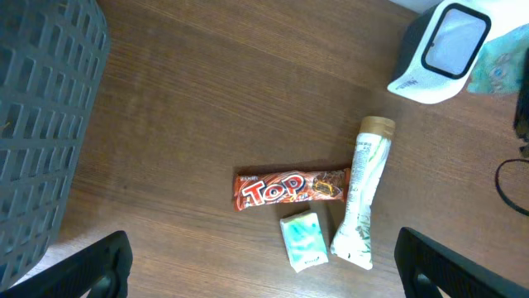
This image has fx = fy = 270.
Quick one: lateral offset from the jaws to the teal packet located at 300,226? Tell me briefly.
Looks like 5.1 centimetres to the right.
How far is the tube located at 351,241 laterally from where the fingertips are? Tell me briefly.
Looks like 12.2 centimetres to the right.
How far must the fingertips go to be at the red snack packet located at 293,186? Tell me briefly.
Looks like 29.9 centimetres.
How far is the teal packet located at 300,226 beyond where the jaws currently end, along the gripper axis? Tell me briefly.
22.9 centimetres ahead.
